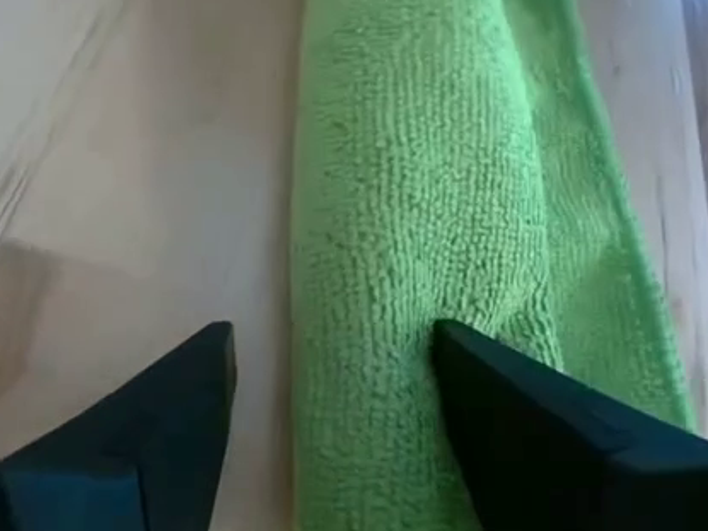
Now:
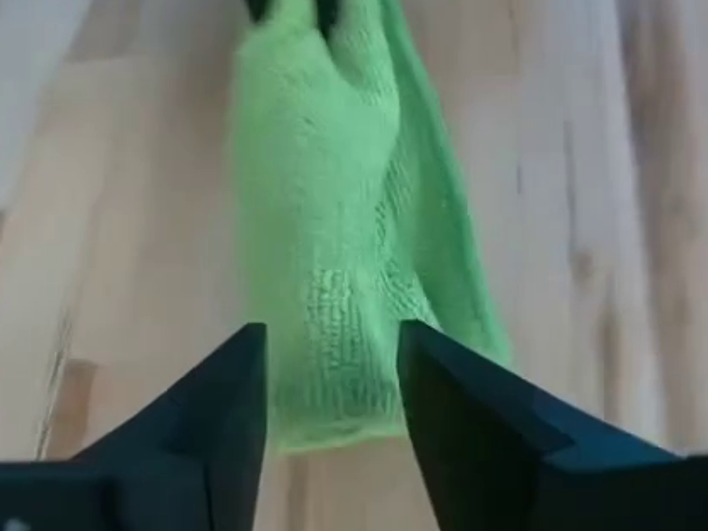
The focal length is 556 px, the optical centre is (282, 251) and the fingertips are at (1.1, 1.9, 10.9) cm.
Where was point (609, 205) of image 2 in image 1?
[695, 263]
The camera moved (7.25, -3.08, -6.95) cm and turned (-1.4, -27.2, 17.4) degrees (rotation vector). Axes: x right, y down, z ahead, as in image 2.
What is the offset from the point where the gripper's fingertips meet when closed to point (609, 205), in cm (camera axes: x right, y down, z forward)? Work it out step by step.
Match in image 1: (695, 263)
Lens distortion: small
Without the rotation = (695, 263) rotated by (1.4, 27.2, -17.4) degrees = (1370, -33)
Disparity in x = 1370 - 609 = 761 px
Pixels from centre = 1370 - 282 = 1088 px
Depth = (focal length × move right - pixels from centre × move ahead) / disparity = (556 × 7.25 - 1088 × (-6.95)) / 761 = (4031 - (-7561.6)) / 761 = 11592.6 / 761 = 15.2 cm
Right of the camera ≈ 9.1 cm
Down from the camera ≈ -1.3 cm
Offset = (right, down, depth) - fingertips = (9.1, -1.3, 15.2) - (1.1, 1.9, 10.9) = (8.0, -3.2, 4.3) cm
Between the fingers? no
